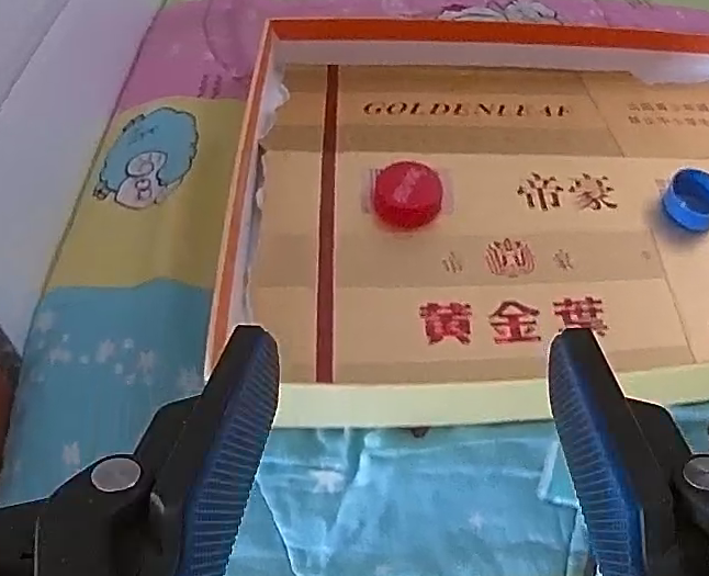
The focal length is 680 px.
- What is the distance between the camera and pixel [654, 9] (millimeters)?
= 441
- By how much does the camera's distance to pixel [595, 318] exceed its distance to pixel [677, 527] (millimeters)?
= 195
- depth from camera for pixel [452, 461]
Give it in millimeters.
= 231
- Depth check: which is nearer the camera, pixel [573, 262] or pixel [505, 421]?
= pixel [505, 421]
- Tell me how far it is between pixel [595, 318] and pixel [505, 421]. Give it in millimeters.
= 63
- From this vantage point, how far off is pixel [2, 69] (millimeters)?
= 234
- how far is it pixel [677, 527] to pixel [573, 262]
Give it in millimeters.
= 221
